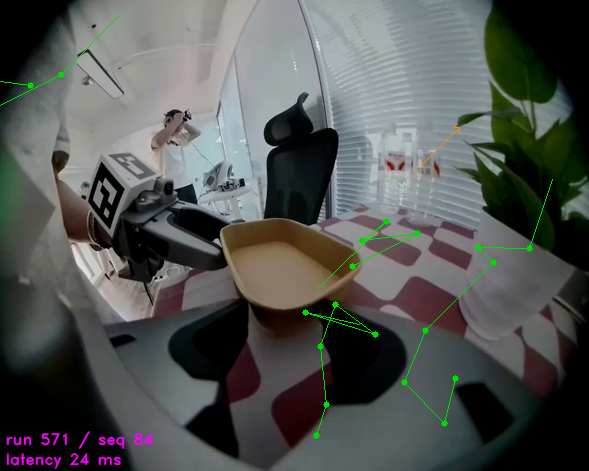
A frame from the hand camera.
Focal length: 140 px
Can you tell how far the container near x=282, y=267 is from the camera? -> about 0.144 m
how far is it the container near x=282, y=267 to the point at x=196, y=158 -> about 3.338 m
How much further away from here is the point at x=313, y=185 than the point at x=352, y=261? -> about 0.361 m
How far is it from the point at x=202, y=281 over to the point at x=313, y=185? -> about 0.442 m
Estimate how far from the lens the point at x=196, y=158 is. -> about 2.334 m
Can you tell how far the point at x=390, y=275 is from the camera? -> about 0.144 m
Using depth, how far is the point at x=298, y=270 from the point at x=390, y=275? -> about 0.114 m
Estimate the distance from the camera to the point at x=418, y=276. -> about 0.132 m
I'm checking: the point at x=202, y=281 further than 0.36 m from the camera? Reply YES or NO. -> NO
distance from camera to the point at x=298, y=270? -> about 0.140 m
